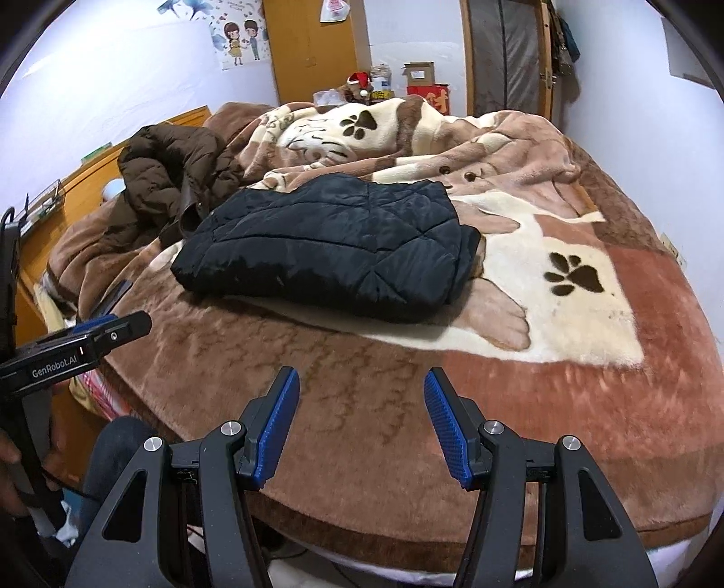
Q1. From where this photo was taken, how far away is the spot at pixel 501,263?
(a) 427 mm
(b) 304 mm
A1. (a) 427 mm

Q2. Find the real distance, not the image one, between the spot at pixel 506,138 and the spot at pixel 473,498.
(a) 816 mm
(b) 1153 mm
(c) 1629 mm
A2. (a) 816 mm

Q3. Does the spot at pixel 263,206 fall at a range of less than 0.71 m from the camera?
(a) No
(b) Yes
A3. (b) Yes

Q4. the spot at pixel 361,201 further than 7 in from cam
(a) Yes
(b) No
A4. (a) Yes

